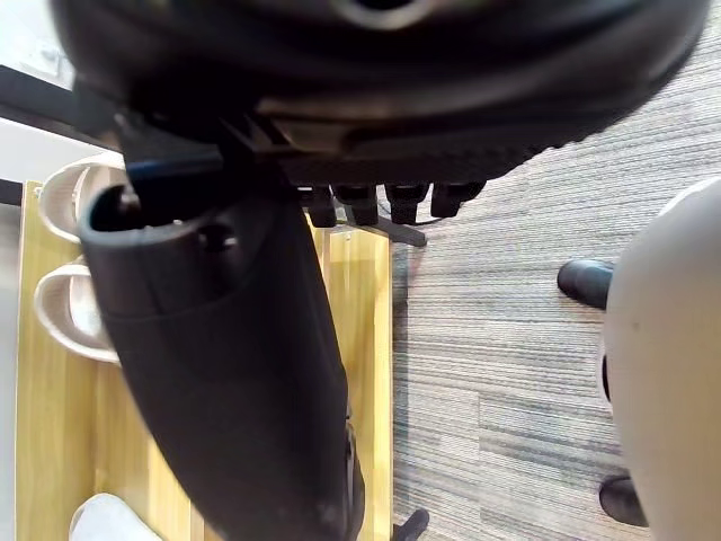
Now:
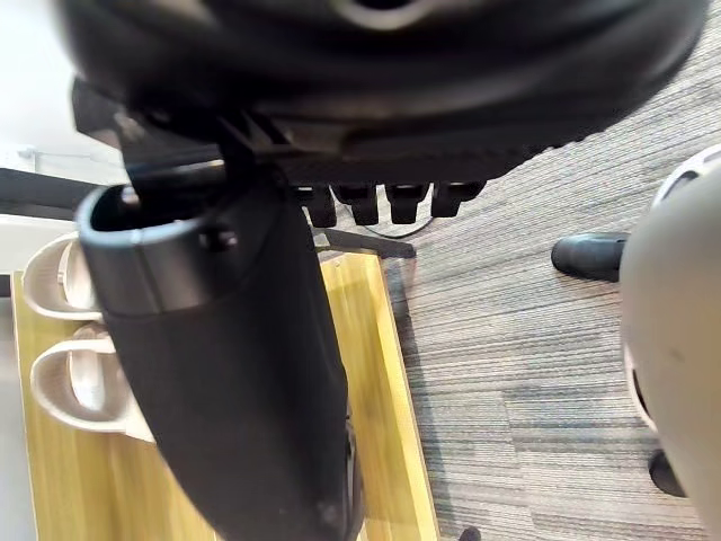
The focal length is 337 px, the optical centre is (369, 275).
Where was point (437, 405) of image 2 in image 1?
[415, 392]
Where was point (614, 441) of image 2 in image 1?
[573, 459]
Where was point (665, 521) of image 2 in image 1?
[601, 540]
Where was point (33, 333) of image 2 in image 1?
[39, 246]
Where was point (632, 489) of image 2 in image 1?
[579, 506]
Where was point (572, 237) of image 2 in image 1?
[583, 261]
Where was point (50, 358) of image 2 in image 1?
[54, 279]
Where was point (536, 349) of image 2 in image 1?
[521, 361]
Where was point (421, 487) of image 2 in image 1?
[385, 466]
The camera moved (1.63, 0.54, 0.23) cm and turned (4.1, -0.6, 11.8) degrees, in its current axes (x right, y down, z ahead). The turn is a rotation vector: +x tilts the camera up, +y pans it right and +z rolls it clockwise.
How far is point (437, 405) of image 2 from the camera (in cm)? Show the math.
In image 1: (415, 392)
Lens distortion: small
Corrected for the turn = (415, 392) rotated by (-4.1, 0.6, -11.8) degrees = (446, 407)
Shift in x = 446 - 437 = 9 px, too small to triangulate
Depth by eye ≈ 63.5 cm
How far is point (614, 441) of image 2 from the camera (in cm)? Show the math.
In image 1: (573, 459)
Lens distortion: small
Corrected for the turn = (573, 459) rotated by (-4.1, 0.6, -11.8) degrees = (623, 444)
Shift in x = 623 - 614 = 9 px, too small to triangulate
Depth by eye ≈ 48.6 cm
